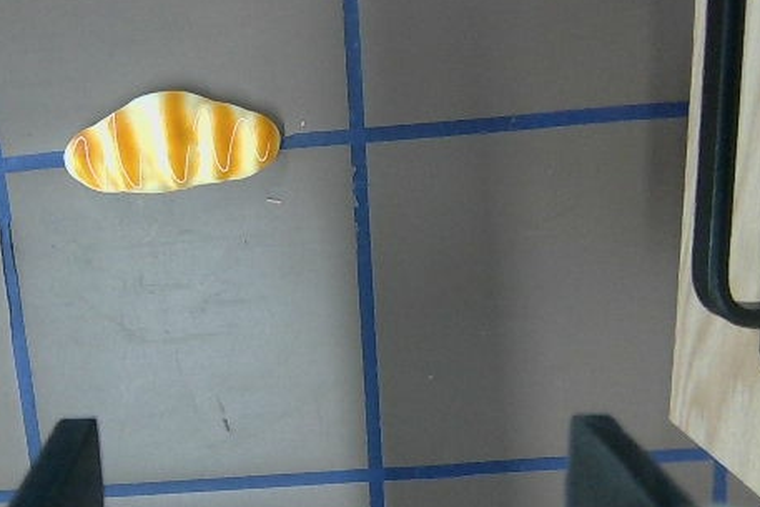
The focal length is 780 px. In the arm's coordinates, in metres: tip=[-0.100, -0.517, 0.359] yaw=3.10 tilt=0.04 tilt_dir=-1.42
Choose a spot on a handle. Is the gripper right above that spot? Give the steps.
Handle: at (730, 93)
Spot straight below the gripper: (312, 209)
Error right in the image ≈ 0.139 m
Error up in the image ≈ 0.068 m
Image right, in the arm's axes = (cos(yaw), sin(yaw)) = (cos(3.10), sin(3.10)) = (-0.999, 0.042)
Image up, in the arm's axes = (-sin(yaw), cos(yaw)) = (-0.042, -0.999)
Move = error right * image right + error up * image up = 0.139 * (-0.999, 0.042) + 0.068 * (-0.042, -0.999) = (-0.142, -0.062) m
New position = tip + move = (-0.100, -0.517) + (-0.142, -0.062) = (-0.242, -0.579) m
Distance to move = sqrt((-0.142)^2 + (-0.062)^2) = 0.155 m
Lined up (within 0.02 m)? 0.155 >= 0.02, so no
